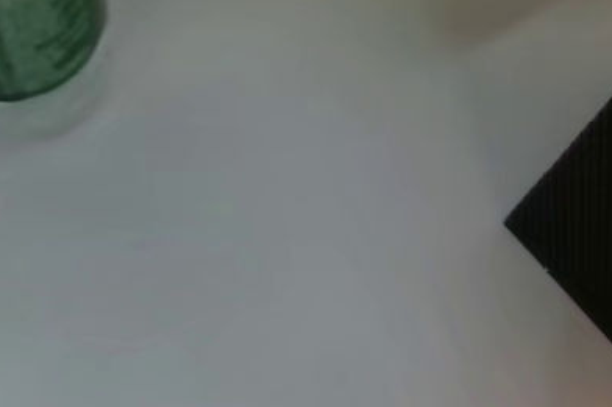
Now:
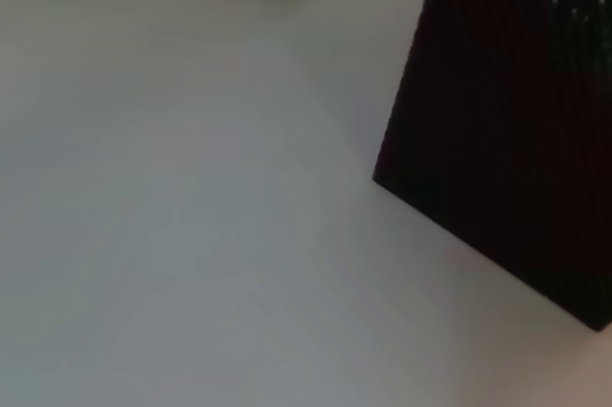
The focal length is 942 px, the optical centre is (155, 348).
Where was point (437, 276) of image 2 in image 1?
[541, 325]
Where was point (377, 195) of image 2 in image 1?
[504, 240]
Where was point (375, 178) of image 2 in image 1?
[506, 223]
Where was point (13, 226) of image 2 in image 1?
[178, 193]
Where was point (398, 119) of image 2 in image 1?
[550, 186]
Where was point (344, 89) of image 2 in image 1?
[497, 137]
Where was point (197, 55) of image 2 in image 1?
[373, 74]
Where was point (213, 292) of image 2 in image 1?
[341, 292]
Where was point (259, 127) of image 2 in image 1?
[415, 153]
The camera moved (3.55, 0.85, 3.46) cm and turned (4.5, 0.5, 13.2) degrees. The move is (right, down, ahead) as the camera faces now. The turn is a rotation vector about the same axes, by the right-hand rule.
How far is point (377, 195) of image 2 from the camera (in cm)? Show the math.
Same point in image 1: (504, 240)
Lens distortion: small
Without the rotation = (504, 240) rotated by (-4.5, -0.5, -13.2) degrees = (467, 239)
Shift in x = 467 - 377 = 90 px
Pixels from centre = 467 - 155 = 312 px
Depth = (focal length * move right - pixels from centre * move ahead) / shift = (942 * 3.55 - 312 * 3.46) / 90 = (3344.1 - 1079.52) / 90 = 2264.58 / 90 = 25.2 cm
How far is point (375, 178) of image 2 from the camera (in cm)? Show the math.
Same point in image 1: (506, 223)
Lens distortion: small
Without the rotation = (506, 223) rotated by (-4.5, -0.5, -13.2) degrees = (464, 223)
Shift in x = 464 - 375 = 89 px
Pixels from centre = 464 - 155 = 309 px
Depth = (focal length * move right - pixels from centre * move ahead) / shift = (942 * 3.55 - 309 * 3.46) / 89 = (3344.1 - 1069.14) / 89 = 2274.96 / 89 = 25.6 cm
